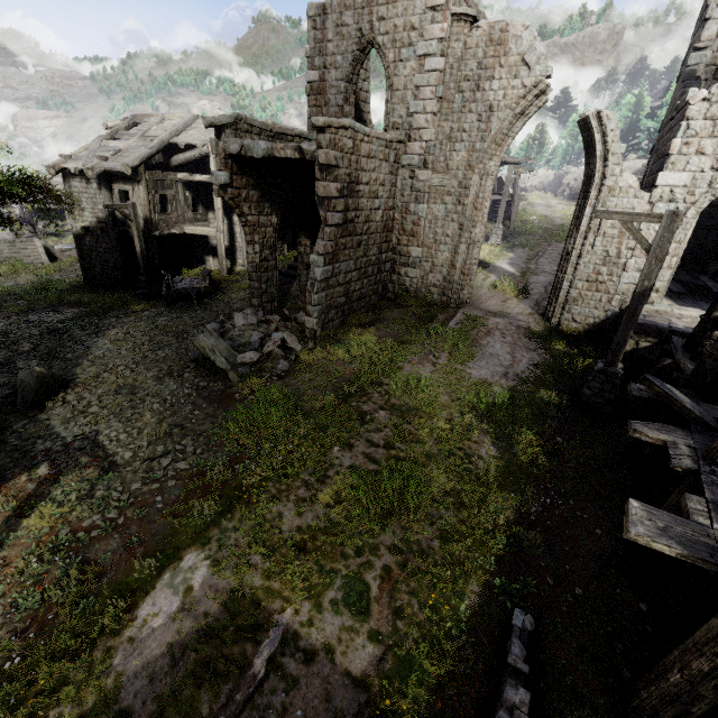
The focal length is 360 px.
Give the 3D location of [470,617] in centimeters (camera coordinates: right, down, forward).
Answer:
(161, 373, 518)

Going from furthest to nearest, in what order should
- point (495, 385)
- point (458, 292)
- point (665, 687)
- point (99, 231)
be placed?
point (99, 231), point (458, 292), point (495, 385), point (665, 687)

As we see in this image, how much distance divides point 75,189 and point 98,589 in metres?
21.7

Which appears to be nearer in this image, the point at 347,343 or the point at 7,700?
the point at 7,700

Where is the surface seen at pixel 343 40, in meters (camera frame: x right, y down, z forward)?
(-0.58, -12.13, 13.69)

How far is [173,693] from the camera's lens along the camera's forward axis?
4.36 m

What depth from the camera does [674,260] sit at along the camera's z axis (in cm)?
1128

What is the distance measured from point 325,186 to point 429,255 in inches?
231

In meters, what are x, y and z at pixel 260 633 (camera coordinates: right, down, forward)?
(-1.35, 3.77, 4.93)

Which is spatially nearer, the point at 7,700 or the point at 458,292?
the point at 7,700

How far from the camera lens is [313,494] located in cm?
693

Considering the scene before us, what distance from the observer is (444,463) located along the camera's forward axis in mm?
7578

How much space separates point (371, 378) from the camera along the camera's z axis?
10.5 metres

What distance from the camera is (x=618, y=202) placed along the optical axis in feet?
37.5

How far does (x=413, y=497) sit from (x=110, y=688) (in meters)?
4.72

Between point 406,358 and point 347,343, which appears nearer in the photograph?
point 406,358

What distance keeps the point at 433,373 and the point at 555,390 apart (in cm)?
341

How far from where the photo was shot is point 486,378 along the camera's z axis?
10.4 metres

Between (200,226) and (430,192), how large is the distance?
14.1 m

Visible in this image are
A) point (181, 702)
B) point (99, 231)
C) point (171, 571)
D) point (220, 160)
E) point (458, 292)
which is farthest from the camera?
point (99, 231)

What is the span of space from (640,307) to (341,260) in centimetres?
857

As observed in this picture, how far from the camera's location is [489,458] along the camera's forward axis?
7758mm

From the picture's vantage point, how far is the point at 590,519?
6.61 metres
